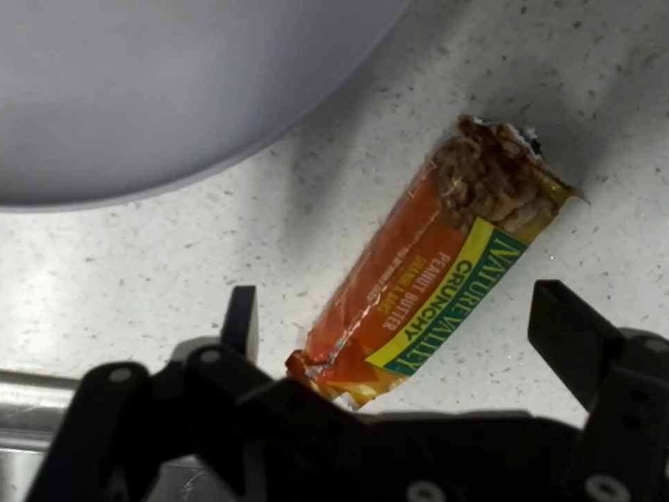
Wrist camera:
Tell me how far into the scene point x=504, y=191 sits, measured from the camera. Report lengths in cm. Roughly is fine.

17

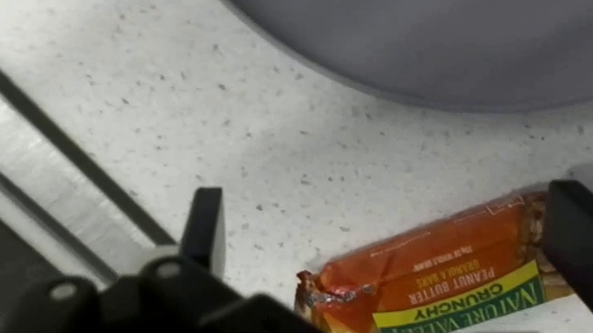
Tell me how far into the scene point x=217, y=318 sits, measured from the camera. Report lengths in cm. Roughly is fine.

9

